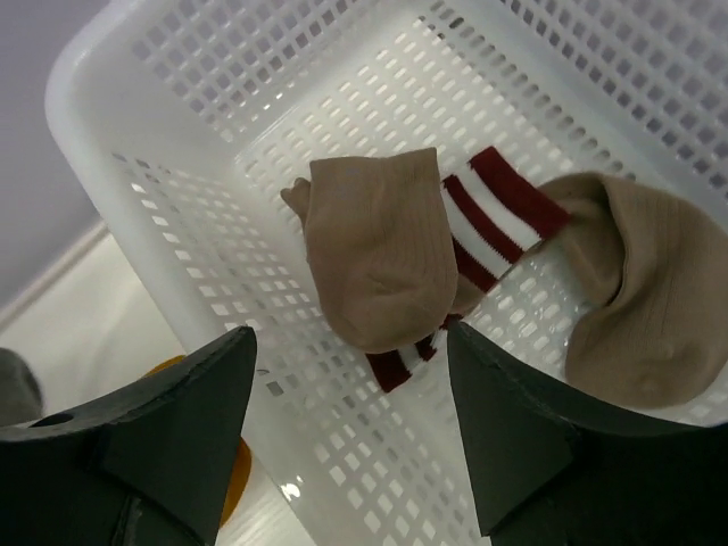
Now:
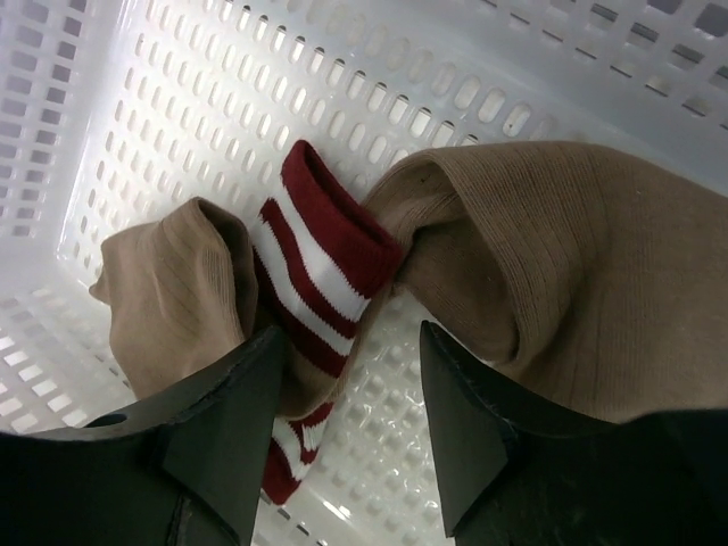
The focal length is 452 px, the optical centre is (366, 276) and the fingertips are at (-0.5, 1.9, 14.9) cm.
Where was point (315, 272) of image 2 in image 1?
[497, 219]
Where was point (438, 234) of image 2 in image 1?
[579, 222]
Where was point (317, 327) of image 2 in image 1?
[485, 254]
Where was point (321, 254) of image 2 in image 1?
[505, 211]
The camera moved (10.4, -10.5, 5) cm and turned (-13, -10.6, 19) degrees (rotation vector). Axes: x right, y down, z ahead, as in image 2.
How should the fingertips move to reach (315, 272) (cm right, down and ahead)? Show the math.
Same point in image 1: (497, 219)
Lens distortion: small
With the camera's turn undone = (497, 219) rotated by (13, 10.6, -19) degrees = (557, 41)
Parallax in x = 557 − 315 = 242 px
Pixels from centre = 557 − 366 = 191 px
Depth = (focal length × move right − pixels from centre × move ahead) ÷ parallax = (452 × 10.4 − 191 × 5) ÷ 242 = (4700.8 − 955) ÷ 242 = 3745.8 ÷ 242 = 15.5 cm
Right of the camera = (x − centre x) × depth ÷ focal length = (315 − 366) × 15.5 ÷ 452 = -1.7 cm
Down from the camera = (y − centre y) × depth ÷ focal length = (272 − 276) × 15.5 ÷ 452 = -0.1 cm
From the fingertips = (right, down, depth) − fingertips = (-1.7, -0.1, 15.5) − (-0.5, 1.9, 14.9) = (-1.2, -2.0, 0.6) cm
Would closing now pinch that exact spot? no
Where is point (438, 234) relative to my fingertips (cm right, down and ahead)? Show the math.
Same point in image 1: (579, 222)
Lens distortion: small
With the camera's turn undone = (579, 222) rotated by (13, 10.6, -19) degrees = (658, 4)
Parallax in y = 4 − 234 = -230 px
Pixels from centre = 4 − 276 = -272 px
Depth = (focal length × move down − pixels from centre × move ahead) ÷ parallax = (452 × (-10.5) − (-272) × 5) ÷ (-230) = (-4746 − (-1360)) ÷ (-230) = -3386 ÷ (-230) = 14.7 cm
Right of the camera = (x − centre x) × depth ÷ focal length = (438 − 366) × 14.7 ÷ 452 = 2.3 cm
Down from the camera = (y − centre y) × depth ÷ focal length = (234 − 276) × 14.7 ÷ 452 = -1.4 cm
From the fingertips = (right, down, depth) − fingertips = (2.3, -1.4, 14.7) − (-0.5, 1.9, 14.9) = (2.8, -3.3, -0.2) cm
Would closing now pinch that exact spot? no
